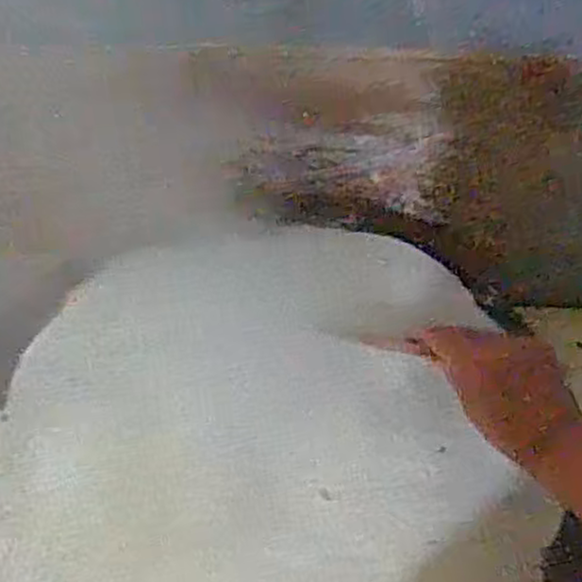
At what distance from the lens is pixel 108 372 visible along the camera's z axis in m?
0.619

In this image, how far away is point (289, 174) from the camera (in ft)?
2.525

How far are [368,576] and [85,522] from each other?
213 millimetres

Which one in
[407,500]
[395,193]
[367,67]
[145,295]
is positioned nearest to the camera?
[407,500]

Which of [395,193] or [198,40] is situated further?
[395,193]

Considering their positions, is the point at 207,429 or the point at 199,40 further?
the point at 199,40

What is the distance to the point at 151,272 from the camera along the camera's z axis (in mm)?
684

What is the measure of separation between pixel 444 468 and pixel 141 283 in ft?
1.014

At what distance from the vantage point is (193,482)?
574mm

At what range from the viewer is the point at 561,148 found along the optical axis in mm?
784

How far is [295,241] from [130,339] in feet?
0.602

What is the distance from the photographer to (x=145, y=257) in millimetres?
705

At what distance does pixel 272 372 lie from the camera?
62.1cm

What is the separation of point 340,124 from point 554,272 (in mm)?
315

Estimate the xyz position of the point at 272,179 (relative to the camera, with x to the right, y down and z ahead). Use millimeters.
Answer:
(-18, -110, 765)

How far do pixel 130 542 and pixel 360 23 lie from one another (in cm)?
49.3

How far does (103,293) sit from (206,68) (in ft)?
0.759

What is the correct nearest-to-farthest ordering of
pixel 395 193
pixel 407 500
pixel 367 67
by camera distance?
pixel 407 500, pixel 367 67, pixel 395 193

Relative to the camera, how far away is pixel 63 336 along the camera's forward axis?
632 mm

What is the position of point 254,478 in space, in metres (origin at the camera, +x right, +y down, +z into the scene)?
(-0.029, 0.147, 0.573)

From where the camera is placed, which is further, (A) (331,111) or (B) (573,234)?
(B) (573,234)

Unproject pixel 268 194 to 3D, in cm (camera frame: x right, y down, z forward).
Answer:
(-2.2, -9.5, 76.9)

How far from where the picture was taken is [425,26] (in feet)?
2.294
